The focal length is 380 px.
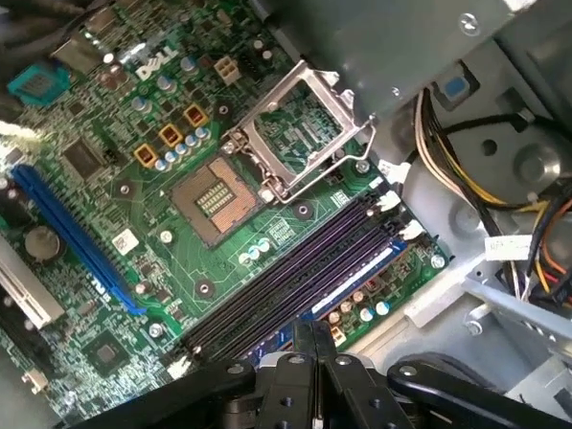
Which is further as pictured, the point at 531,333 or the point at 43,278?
the point at 43,278

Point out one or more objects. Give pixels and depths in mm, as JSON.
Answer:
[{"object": "open processor socket", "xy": [213, 197], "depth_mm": 224}]

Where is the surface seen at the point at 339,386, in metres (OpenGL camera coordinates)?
(0.014, -0.045, -0.097)

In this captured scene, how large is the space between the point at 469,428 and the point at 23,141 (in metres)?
0.259

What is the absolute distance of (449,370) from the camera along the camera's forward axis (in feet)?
0.761

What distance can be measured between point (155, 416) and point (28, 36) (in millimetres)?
164

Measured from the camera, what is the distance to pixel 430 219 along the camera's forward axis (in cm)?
23.6

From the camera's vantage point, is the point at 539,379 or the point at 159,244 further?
the point at 159,244

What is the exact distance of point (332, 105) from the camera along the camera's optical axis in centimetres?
19.9

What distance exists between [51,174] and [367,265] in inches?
7.56

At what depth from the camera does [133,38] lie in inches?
8.70

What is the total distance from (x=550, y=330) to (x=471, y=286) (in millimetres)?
63

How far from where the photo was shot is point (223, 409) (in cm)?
9.9

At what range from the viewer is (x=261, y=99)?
22.2cm

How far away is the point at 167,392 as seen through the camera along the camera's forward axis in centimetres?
8.9

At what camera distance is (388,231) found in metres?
0.213

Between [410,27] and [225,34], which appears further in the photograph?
[225,34]

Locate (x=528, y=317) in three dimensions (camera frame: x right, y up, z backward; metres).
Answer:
(0.107, -0.046, -0.166)
